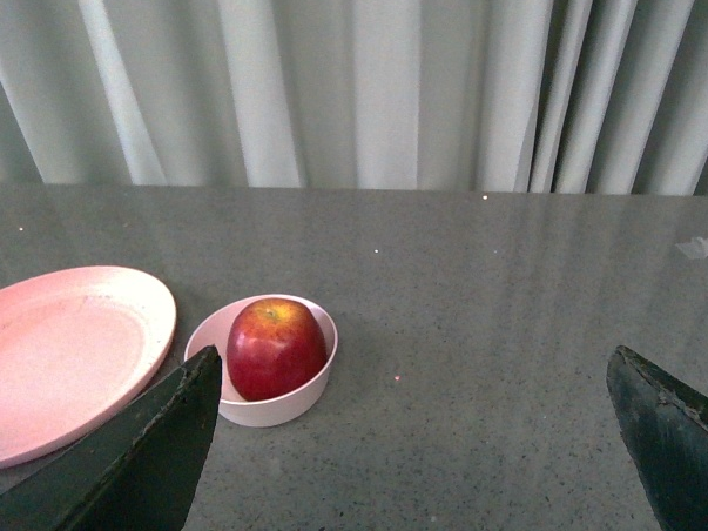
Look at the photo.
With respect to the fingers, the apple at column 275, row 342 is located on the left.
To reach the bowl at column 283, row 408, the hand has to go left.
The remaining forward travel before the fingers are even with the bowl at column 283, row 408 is 170 millimeters.
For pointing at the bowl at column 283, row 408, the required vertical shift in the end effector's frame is down.
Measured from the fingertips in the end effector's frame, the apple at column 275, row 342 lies 84 millimeters left, 161 millimeters down and 193 millimeters forward.
